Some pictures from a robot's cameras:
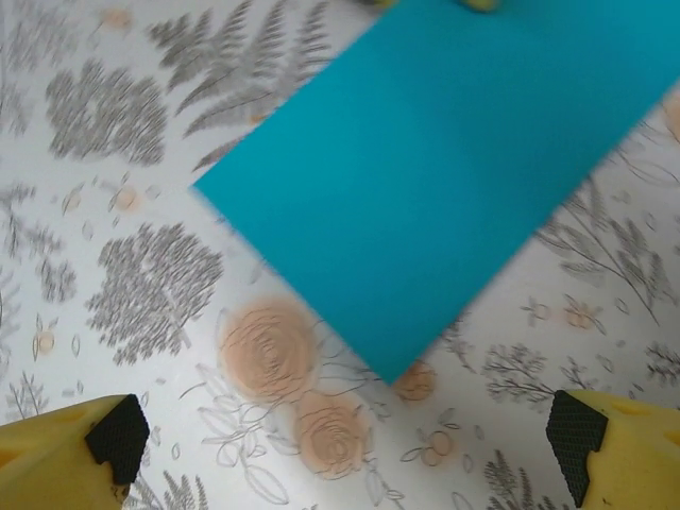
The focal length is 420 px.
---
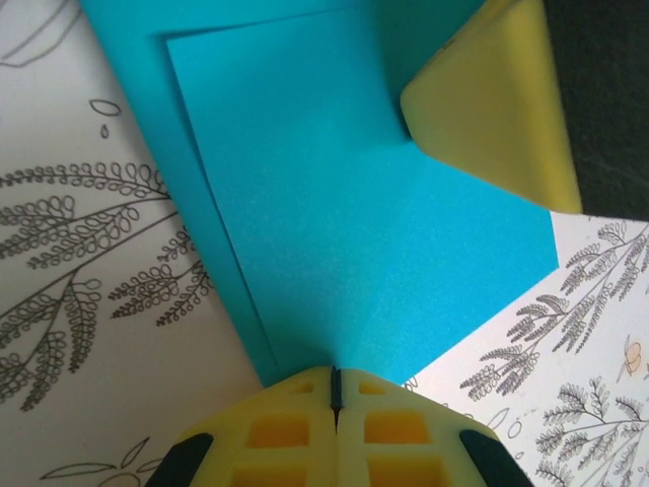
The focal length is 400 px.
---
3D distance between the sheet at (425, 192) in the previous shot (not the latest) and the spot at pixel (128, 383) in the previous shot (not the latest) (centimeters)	14.5
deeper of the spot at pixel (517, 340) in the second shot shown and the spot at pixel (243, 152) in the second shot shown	spot at pixel (517, 340) in the second shot shown
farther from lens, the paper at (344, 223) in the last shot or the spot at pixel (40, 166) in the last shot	paper at (344, 223) in the last shot
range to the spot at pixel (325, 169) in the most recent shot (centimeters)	8.4
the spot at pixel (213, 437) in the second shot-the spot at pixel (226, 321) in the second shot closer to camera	spot at pixel (213, 437) in the second shot
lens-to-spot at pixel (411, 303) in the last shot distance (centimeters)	10.2
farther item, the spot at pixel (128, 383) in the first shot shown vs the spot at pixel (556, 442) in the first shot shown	spot at pixel (128, 383) in the first shot shown
